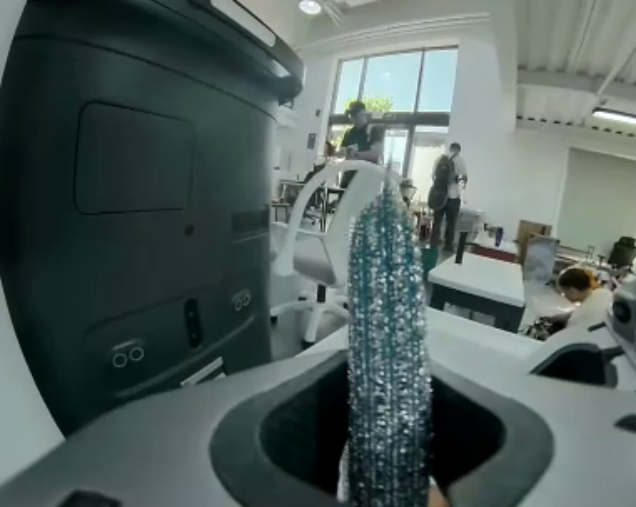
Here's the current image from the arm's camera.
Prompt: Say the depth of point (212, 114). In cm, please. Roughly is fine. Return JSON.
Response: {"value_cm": 34}

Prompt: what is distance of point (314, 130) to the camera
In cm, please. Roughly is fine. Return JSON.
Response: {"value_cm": 631}

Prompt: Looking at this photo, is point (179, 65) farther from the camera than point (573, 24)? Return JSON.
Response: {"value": false}

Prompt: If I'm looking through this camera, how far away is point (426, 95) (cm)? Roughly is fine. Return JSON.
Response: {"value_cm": 446}

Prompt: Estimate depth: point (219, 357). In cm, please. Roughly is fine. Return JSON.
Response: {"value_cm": 47}

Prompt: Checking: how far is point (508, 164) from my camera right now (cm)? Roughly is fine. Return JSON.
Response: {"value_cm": 377}

